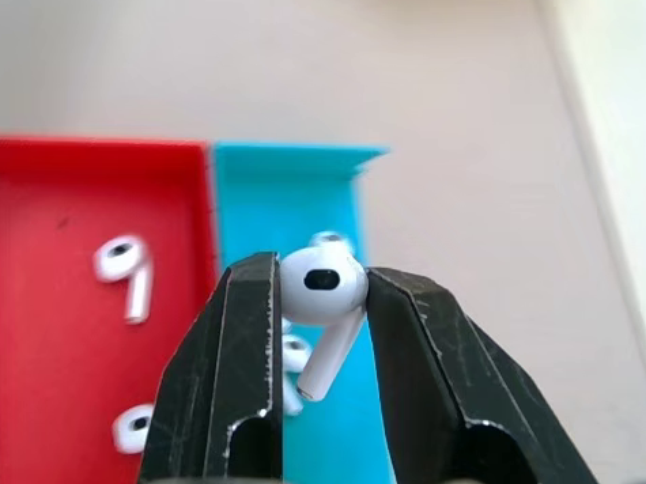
Depth reading at the surface at (529, 431)?
(a) 4.4 cm
(b) 6.3 cm

b

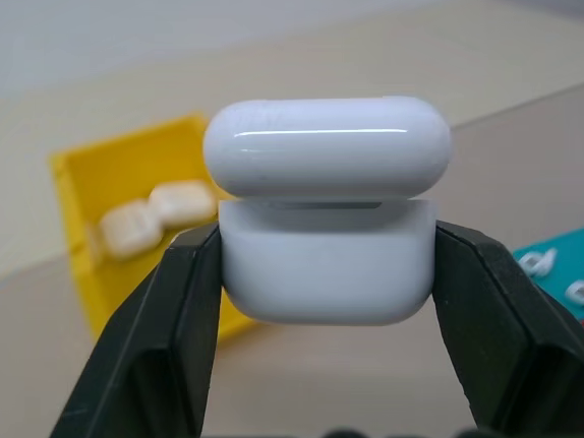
Depth reading at the surface at (513, 330)?
(a) 6.3 cm
(b) 3.5 cm

a

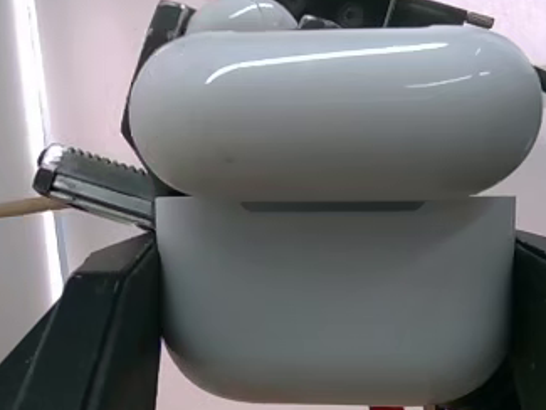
Depth reading at the surface at (508, 145)?
(a) 4.3 cm
(b) 7.8 cm
(c) 1.3 cm
(d) 2.4 cm

b

